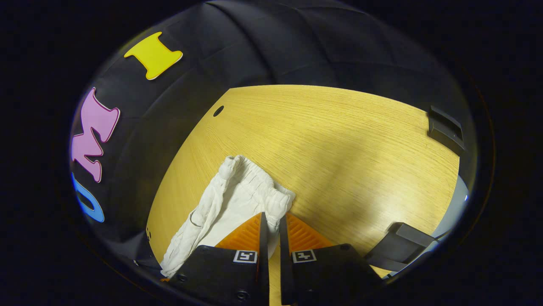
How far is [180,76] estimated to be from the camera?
34.2cm

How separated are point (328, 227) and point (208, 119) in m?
0.515

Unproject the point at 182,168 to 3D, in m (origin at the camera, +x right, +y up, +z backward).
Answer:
(-0.301, -0.043, -0.386)

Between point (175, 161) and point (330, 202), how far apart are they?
1.879ft

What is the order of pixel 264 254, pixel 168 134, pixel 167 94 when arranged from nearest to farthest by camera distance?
pixel 264 254, pixel 167 94, pixel 168 134

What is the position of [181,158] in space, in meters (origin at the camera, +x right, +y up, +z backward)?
(-0.345, -0.009, -0.435)

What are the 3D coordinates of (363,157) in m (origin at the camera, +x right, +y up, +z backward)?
(0.095, -0.001, -0.119)

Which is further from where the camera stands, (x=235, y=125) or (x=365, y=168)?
(x=235, y=125)

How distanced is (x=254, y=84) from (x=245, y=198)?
58.2 centimetres

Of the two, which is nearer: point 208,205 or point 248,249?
point 248,249

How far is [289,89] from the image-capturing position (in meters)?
0.255

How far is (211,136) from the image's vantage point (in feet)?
1.163

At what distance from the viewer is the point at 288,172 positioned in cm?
16.5

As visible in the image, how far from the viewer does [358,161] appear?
0.121 m

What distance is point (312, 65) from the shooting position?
43.7cm

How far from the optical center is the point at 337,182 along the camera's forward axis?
11.9cm

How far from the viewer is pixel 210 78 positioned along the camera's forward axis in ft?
1.471

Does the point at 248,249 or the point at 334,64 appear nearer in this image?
the point at 248,249

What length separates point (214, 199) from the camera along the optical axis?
0.168 m

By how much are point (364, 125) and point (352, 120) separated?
18mm

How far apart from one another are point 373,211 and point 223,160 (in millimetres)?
261

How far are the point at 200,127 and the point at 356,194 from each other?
0.536 m

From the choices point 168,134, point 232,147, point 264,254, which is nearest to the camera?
point 264,254
